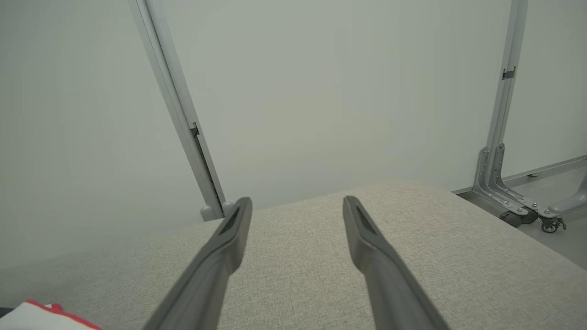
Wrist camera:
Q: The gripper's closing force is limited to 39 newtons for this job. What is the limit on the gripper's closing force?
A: The closing force is limited to 39 newtons.
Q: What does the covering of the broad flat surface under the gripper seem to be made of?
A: Woven fabric
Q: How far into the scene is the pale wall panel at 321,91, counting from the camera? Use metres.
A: approx. 0.648 m
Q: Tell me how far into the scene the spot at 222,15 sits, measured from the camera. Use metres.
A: approx. 0.538 m
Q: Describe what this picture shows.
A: Two dark grey gripper fingers reach out over a light grey, cloth-like surface, with pale panels in metal frames behind it and a wheeled stand foot on the right.
